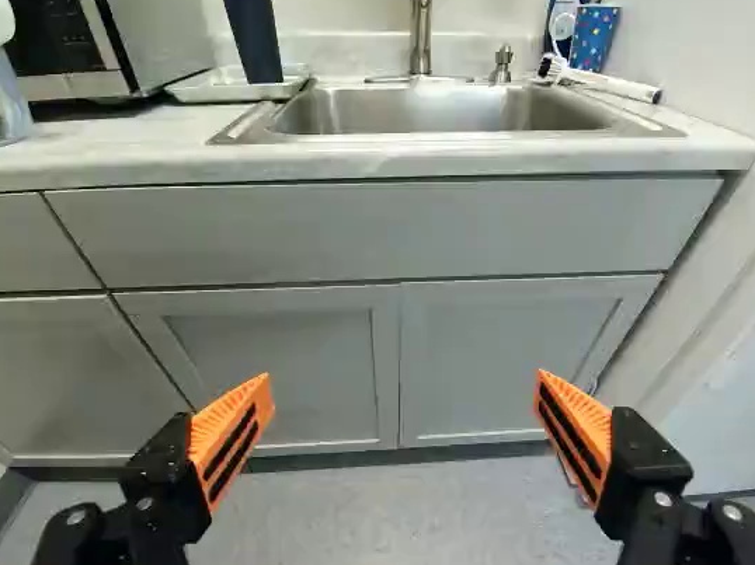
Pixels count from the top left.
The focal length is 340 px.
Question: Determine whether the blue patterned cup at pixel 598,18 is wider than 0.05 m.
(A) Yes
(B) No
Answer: A

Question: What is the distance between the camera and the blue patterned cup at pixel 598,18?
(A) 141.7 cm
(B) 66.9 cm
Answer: B

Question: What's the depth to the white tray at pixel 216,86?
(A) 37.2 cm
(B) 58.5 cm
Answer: B

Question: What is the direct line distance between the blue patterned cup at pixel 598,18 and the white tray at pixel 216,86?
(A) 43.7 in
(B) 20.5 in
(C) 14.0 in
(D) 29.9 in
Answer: D

